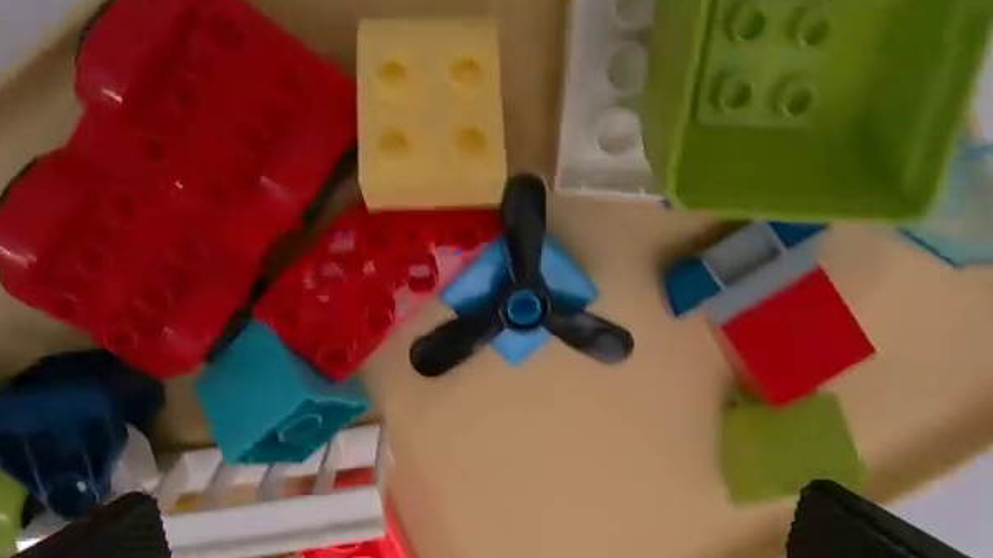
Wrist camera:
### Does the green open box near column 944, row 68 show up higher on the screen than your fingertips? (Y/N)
Y

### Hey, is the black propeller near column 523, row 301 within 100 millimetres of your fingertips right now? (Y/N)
Y

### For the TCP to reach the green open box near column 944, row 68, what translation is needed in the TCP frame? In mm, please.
right 100, then up 54, then forward 75

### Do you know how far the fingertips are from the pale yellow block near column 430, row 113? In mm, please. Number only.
91

